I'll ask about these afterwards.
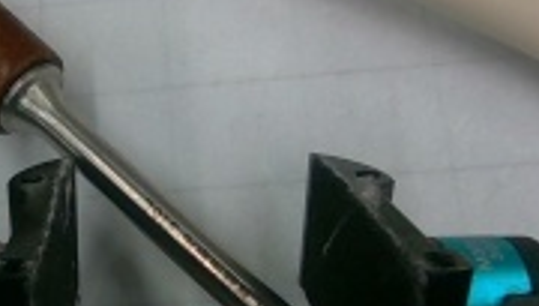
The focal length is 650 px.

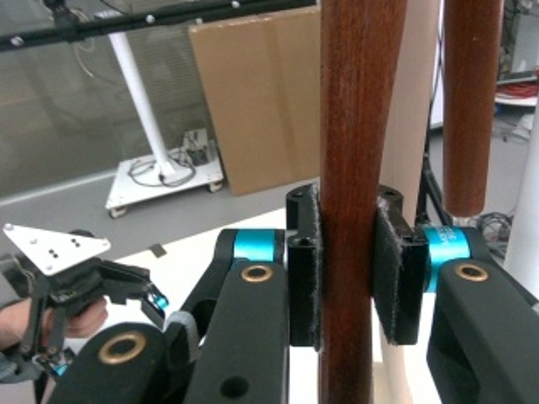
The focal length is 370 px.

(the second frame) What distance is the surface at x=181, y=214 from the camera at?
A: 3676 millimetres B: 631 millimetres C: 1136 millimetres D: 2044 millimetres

D: 2044 millimetres

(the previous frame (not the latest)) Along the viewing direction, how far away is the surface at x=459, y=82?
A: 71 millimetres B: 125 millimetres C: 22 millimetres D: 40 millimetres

B: 125 millimetres

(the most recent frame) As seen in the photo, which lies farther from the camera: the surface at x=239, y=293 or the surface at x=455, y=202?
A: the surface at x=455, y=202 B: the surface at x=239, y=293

A: the surface at x=455, y=202

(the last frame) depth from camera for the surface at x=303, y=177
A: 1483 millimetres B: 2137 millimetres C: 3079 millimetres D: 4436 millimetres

B: 2137 millimetres

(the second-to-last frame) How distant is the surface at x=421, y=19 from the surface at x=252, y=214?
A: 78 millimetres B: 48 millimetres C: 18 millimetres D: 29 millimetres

B: 48 millimetres

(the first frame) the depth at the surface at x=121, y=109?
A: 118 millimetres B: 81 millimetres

A: 118 millimetres

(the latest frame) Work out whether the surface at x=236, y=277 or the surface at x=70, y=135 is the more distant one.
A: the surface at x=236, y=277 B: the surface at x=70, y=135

B: the surface at x=70, y=135

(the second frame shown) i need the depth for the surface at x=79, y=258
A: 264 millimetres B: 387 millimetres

B: 387 millimetres

